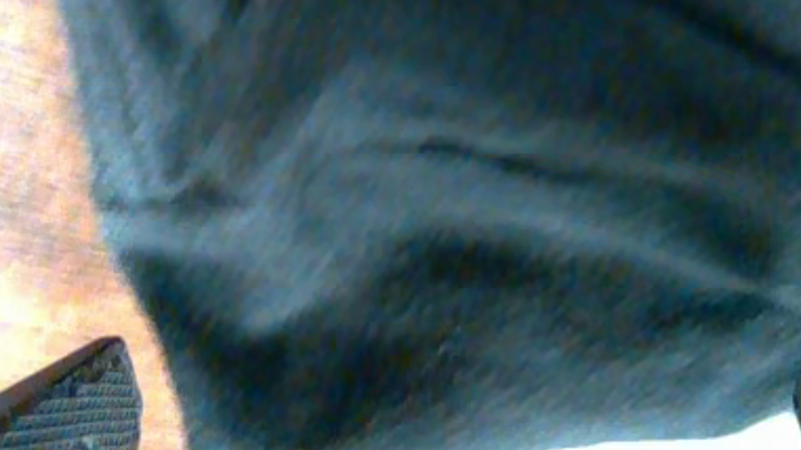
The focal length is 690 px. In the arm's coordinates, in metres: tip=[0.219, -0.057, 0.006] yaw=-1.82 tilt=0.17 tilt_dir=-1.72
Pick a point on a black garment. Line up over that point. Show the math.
Black garment: at (608, 57)
Spot straight below the gripper: (451, 300)
Offset right in the picture ≈ 0.022 m
Offset up in the picture ≈ 0.040 m
Picture right, in the arm's axes = (cos(yaw), sin(yaw)) = (cos(-1.82), sin(-1.82)) = (-0.247, -0.969)
Picture up, in the arm's axes = (-sin(yaw), cos(yaw)) = (0.969, -0.247)
Move = offset right × picture right + offset up × picture up = 0.022 × (-0.247, -0.969) + 0.040 × (0.969, -0.247) = (0.033, -0.031) m
New position = tip + move = (0.219, -0.057) + (0.033, -0.031) = (0.252, -0.088) m
Distance to move = √(0.033² + (-0.031)²) = 0.045 m
Lined up to begin with (within 0.02 m)? 0.045 ≥ 0.02, so no
